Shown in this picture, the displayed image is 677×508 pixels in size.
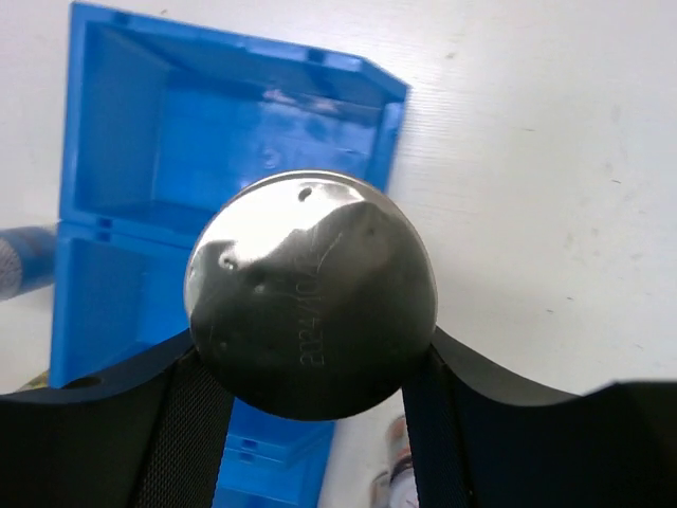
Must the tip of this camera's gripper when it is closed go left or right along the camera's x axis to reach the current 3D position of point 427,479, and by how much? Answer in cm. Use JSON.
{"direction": "right", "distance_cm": 2.7}

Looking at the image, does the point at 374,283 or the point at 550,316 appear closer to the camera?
the point at 374,283

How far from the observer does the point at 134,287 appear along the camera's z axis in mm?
424

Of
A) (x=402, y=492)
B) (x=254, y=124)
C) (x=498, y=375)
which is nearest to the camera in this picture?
(x=498, y=375)

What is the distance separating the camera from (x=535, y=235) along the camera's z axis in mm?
389

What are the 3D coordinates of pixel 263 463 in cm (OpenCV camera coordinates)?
(-6.1, 16.4, 33.3)

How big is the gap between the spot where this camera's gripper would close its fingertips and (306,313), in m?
0.058

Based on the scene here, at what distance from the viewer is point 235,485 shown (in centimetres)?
46.4

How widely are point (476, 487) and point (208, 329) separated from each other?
62mm

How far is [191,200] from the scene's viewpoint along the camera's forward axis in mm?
408

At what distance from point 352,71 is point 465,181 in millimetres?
165

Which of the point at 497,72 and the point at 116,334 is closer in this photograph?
the point at 497,72

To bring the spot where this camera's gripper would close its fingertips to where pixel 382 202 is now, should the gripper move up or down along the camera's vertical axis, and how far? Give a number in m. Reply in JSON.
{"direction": "up", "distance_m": 0.030}

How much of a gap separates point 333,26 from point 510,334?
0.335 metres

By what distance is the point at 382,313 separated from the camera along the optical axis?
0.093 m

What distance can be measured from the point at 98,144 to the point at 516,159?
353 millimetres

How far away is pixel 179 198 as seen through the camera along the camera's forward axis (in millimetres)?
409

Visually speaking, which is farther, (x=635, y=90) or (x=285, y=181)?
(x=635, y=90)

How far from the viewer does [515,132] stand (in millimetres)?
373

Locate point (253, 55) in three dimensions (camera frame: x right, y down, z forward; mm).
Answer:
(-58, -140, 281)

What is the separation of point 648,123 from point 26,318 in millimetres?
650

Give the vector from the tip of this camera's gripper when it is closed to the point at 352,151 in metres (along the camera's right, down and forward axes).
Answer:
(0.019, -0.117, 0.236)

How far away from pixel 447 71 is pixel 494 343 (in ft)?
0.859

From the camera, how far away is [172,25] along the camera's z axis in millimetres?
276

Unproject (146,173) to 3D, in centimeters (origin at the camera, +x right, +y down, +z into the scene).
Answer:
(-18.2, -8.3, 39.0)

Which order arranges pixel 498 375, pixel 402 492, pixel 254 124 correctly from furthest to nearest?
pixel 254 124
pixel 402 492
pixel 498 375

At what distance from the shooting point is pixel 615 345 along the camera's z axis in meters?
0.403
